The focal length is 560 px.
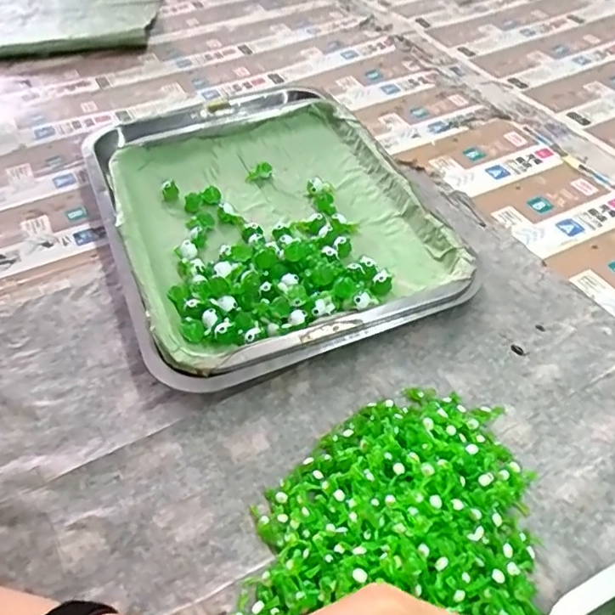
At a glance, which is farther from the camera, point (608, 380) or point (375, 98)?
point (375, 98)

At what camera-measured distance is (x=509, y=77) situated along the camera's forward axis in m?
0.68

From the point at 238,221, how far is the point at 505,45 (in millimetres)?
481

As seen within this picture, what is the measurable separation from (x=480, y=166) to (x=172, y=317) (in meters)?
0.34

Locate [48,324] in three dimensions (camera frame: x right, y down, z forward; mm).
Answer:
(-195, 13, 427)

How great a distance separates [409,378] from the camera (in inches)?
15.53

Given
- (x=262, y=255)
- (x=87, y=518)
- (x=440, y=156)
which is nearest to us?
(x=87, y=518)

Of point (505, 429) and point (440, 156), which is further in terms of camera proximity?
point (440, 156)

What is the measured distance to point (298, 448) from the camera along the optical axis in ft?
1.17

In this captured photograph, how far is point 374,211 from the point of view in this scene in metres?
0.50

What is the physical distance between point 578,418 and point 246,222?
0.987 feet

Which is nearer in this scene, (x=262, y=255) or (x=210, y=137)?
(x=262, y=255)

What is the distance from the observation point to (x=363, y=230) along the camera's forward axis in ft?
1.58

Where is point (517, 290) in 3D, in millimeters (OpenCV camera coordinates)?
(166, -13, 447)

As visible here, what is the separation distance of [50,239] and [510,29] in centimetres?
64.9

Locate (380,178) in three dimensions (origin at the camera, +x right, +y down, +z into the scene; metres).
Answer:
(0.066, -0.118, 0.517)

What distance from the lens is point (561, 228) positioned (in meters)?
0.49

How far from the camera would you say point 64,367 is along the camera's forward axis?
40.1 centimetres

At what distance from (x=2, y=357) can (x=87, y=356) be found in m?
0.06

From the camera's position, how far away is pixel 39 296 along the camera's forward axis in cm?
45.0

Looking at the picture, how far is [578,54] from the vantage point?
2.322ft

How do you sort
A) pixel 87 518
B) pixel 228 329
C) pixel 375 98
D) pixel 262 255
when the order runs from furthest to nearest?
pixel 375 98, pixel 262 255, pixel 228 329, pixel 87 518

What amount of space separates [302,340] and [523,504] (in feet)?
0.55
